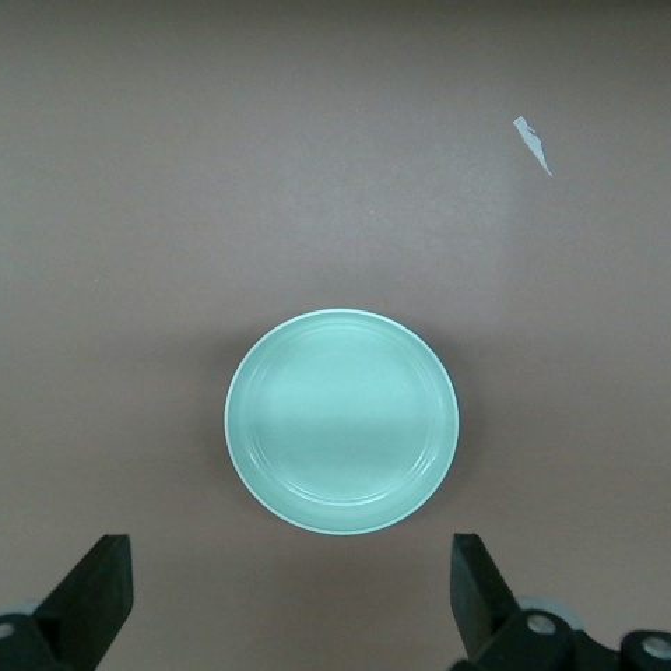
Determine if the end effector, advanced 230 mm along its pointing direction, would still be short of the green plate at (x=343, y=415).
yes
Tell me the sideways distance I'd have to cover to line up with the green plate at (x=343, y=415).
24 mm right
